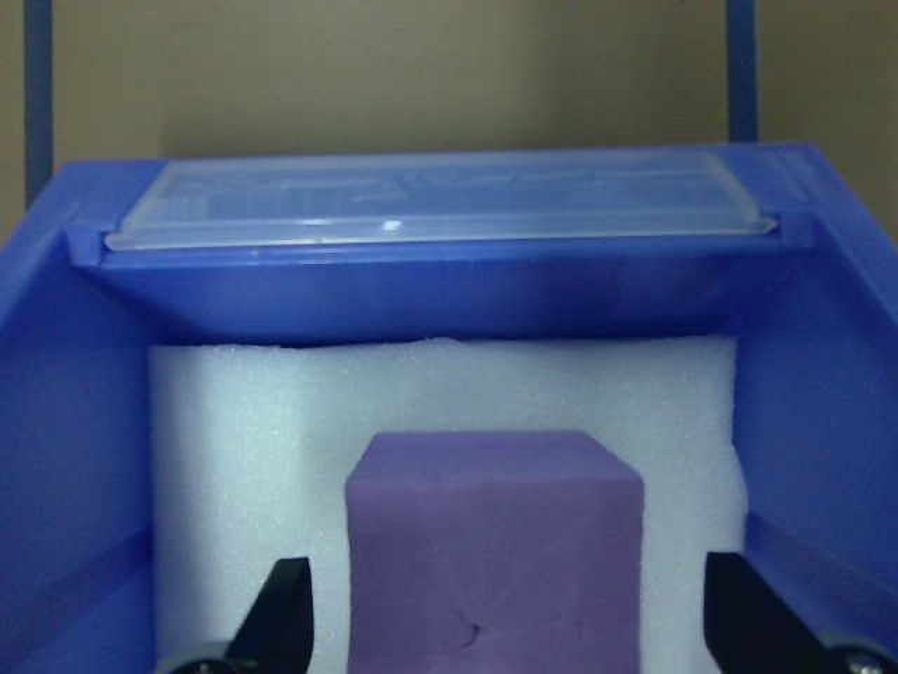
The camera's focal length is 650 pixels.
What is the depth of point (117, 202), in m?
0.16
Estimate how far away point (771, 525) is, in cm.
17.5
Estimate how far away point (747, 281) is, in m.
0.16
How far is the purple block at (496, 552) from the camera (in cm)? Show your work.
Physical span ≈ 5.6 cm
Edge pixels: (351, 552), (639, 552)
Apparent span = 639 - 351 = 288 px
Depth = focal length · physical span / apparent span = 650 · 5.6 / 288 = 12.6 cm
